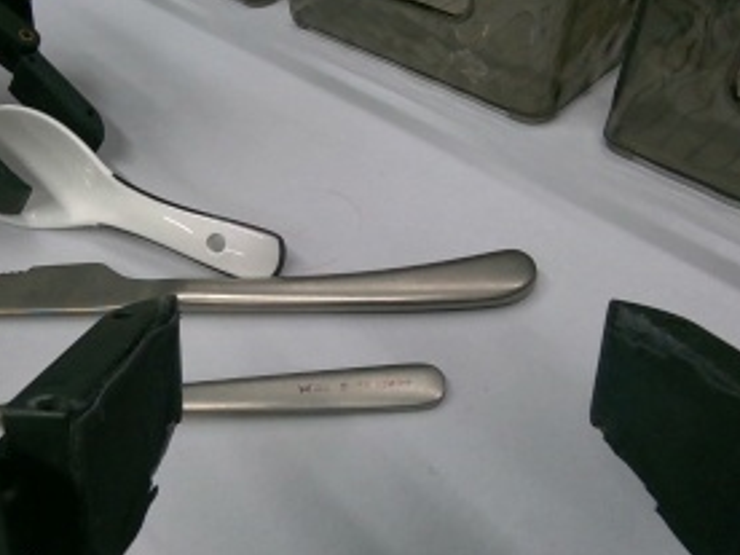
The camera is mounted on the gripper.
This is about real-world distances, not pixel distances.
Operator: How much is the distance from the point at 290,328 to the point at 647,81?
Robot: 13.4 cm.
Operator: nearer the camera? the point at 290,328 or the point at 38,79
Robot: The point at 290,328.
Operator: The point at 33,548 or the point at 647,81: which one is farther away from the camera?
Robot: The point at 647,81.
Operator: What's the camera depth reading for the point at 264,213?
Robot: 20.4 cm.
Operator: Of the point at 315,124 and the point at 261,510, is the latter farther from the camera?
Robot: No.
